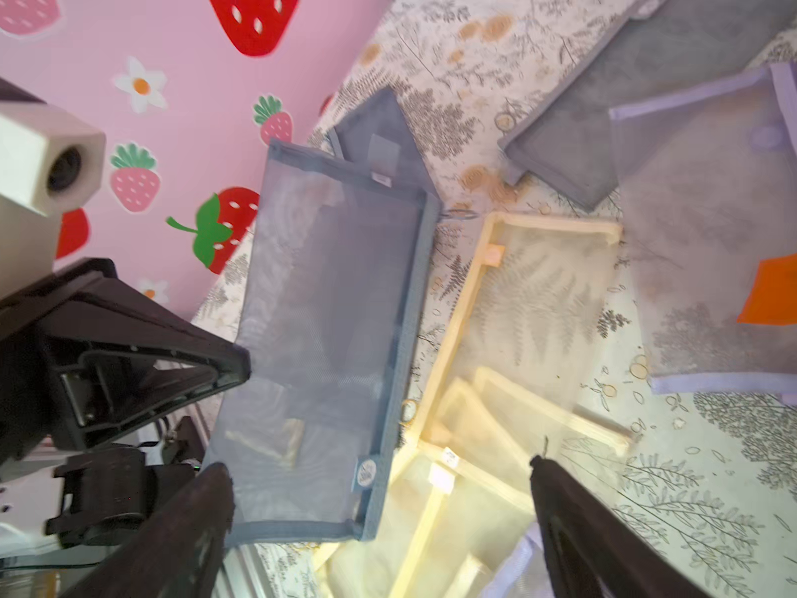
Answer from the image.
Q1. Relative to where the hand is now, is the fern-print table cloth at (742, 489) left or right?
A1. right

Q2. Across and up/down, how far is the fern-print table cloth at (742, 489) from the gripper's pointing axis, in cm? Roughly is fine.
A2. 22 right and 10 down

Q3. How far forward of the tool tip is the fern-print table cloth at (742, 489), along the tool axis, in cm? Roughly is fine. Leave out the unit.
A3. 7

